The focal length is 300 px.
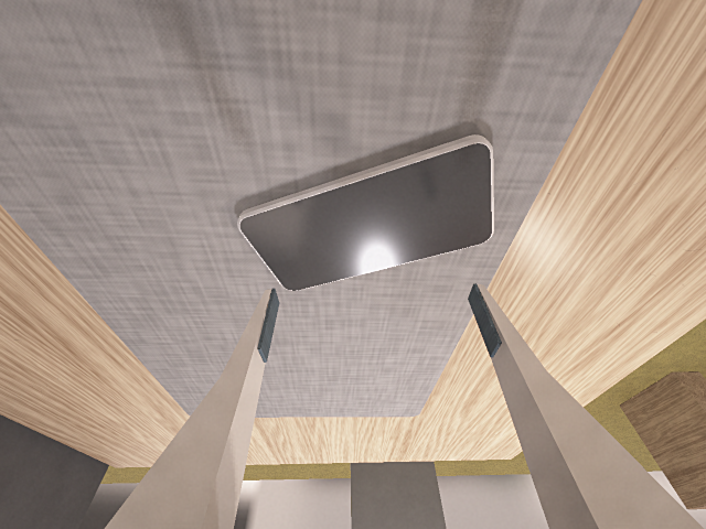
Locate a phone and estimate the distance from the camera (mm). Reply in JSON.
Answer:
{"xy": [377, 216], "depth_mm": 183}

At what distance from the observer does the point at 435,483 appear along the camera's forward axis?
53.28 inches

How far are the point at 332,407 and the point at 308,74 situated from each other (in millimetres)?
394

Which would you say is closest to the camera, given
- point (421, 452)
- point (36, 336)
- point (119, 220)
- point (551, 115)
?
point (551, 115)

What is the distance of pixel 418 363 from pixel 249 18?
0.32 m

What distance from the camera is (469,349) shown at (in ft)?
1.02

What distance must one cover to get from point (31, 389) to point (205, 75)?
1.481 ft

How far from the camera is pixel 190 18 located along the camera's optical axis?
0.404 ft

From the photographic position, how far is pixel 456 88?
14.3 centimetres

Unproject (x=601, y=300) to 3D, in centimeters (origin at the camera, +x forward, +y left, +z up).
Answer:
(25.8, -21.8, -3.1)

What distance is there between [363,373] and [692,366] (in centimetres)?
267.4

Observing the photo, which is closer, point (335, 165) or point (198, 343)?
point (335, 165)

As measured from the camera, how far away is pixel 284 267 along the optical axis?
211mm

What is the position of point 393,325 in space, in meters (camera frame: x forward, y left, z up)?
(0.278, -0.038, -0.058)

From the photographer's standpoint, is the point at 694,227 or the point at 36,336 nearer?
the point at 694,227

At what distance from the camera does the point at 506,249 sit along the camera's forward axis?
21.5cm

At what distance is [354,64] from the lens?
135mm

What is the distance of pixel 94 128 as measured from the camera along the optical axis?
0.499 feet
